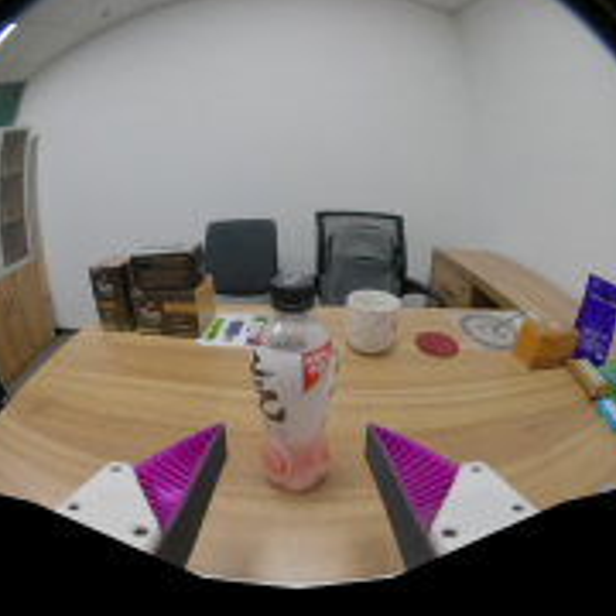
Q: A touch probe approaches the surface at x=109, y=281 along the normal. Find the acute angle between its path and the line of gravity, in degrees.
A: 90
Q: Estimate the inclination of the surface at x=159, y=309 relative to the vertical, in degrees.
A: 1
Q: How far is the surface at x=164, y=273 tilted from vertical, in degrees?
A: 0
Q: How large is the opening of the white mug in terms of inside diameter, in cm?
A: 8.2
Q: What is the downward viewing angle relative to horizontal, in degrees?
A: 24
